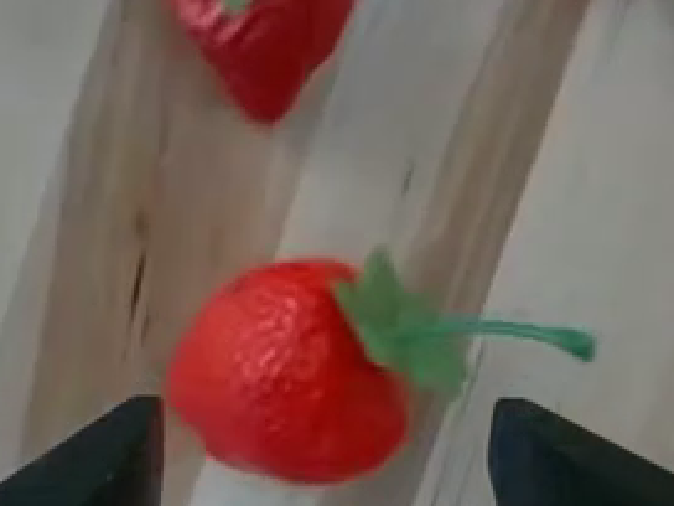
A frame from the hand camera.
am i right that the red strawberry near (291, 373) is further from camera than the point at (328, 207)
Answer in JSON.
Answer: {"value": false}
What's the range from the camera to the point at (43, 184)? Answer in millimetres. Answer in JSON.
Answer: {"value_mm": 140}
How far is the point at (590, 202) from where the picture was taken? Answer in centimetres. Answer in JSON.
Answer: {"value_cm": 16.8}
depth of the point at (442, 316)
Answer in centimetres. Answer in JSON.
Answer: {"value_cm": 16.0}
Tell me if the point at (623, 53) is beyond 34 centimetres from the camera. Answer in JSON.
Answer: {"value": false}
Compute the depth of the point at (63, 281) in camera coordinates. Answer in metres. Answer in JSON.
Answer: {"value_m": 0.142}
